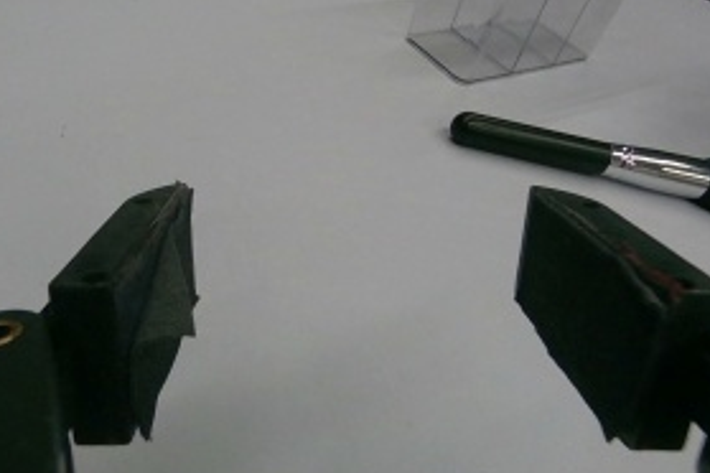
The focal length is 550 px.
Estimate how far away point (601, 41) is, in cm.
41.3
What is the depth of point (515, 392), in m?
0.18
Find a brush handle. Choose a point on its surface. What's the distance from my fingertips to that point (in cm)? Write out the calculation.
Where the fingertips would meet: at (353, 230), depth ~ 11.2 cm
Brush handle: at (550, 148), depth ~ 27.5 cm
Forward = object depth - fingertip depth = 27.5 - 11.2 = 16.3 cm
Right of the fingertips ~ 11.5 cm
Down from the fingertips ~ -3.1 cm
Total distance = sqrt(forward**2 + right**2 + down**2) = sqrt(16.3**2 + 11.5**2 + (-3.1)**2) = 20.2 cm
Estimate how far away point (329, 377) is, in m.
0.18
